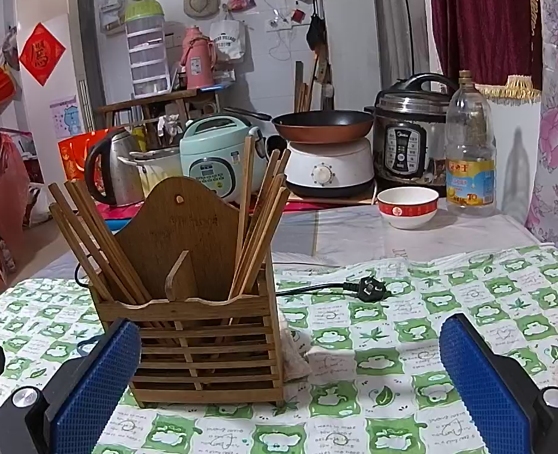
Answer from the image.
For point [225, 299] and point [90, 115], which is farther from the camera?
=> point [90, 115]
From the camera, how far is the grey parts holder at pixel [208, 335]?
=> not in frame
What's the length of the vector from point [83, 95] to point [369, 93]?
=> 1865 millimetres
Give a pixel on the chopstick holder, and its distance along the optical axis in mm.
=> [194, 311], 267 millimetres
